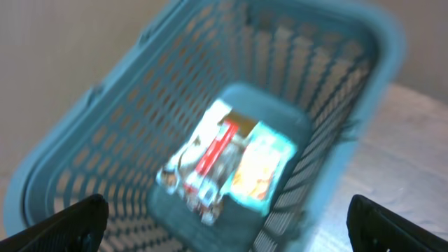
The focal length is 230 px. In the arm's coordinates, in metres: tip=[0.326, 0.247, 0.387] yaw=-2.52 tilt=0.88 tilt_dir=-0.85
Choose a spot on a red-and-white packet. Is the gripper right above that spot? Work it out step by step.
Red-and-white packet: pixel (211, 150)
Where the gripper would land: (246, 222)
Error right in the image ~ -0.066 m
Error up in the image ~ 0.133 m
Image right, in the arm's axes = (cos(yaw), sin(yaw)) = (cos(-2.52), sin(-2.52)) = (-0.813, -0.582)
Image up, in the arm's axes = (-sin(yaw), cos(yaw)) = (0.582, -0.813)
Move = error right * image right + error up * image up = -0.066 * (-0.813, -0.582) + 0.133 * (0.582, -0.813) = (0.131, -0.070) m
Target = tip + move = (0.326, 0.247) + (0.131, -0.070) = (0.457, 0.177) m
Distance to move = sqrt(0.131**2 + (-0.070)**2) = 0.149 m
Lined up (within 0.02 m)? 0.149 >= 0.02, so no
